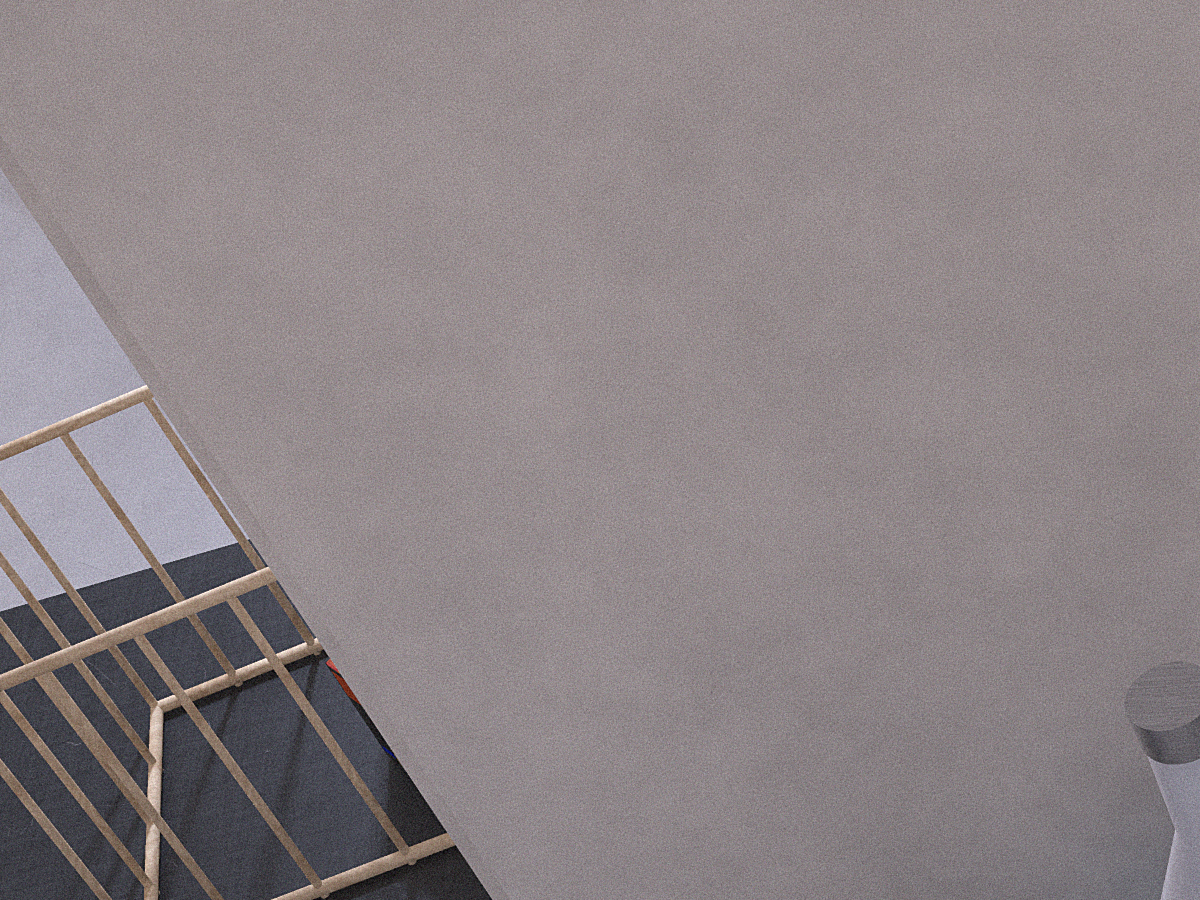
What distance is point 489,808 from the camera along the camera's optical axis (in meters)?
1.13

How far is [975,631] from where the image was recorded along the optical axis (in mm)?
1072

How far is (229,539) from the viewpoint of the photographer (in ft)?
9.61

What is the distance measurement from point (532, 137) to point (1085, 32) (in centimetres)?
17.2

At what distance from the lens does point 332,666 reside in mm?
1549

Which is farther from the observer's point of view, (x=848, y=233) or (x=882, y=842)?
(x=882, y=842)

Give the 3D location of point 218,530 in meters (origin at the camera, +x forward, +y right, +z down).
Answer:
(2.949, -0.373, 0.079)

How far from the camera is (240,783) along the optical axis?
148.6cm

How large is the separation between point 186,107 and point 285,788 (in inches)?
29.25

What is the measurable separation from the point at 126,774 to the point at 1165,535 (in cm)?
62.3

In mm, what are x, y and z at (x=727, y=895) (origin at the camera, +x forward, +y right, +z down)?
(1163, 49, 172)

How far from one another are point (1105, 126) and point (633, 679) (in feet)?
0.92

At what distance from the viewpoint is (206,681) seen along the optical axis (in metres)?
1.71

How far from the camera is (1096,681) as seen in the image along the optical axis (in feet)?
3.57

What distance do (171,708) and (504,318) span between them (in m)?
0.77

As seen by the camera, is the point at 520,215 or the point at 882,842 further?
the point at 882,842

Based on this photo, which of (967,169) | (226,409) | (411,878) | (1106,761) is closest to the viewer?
(967,169)

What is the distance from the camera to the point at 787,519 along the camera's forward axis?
40.90 inches

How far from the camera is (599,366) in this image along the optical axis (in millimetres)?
996

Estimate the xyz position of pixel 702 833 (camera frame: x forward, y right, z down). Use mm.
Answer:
(1141, 39, 145)

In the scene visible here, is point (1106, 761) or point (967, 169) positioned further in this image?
point (1106, 761)

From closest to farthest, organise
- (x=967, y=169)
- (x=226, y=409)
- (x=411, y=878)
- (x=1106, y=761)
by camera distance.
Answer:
1. (x=967, y=169)
2. (x=226, y=409)
3. (x=1106, y=761)
4. (x=411, y=878)

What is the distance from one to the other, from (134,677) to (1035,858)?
68.7 centimetres
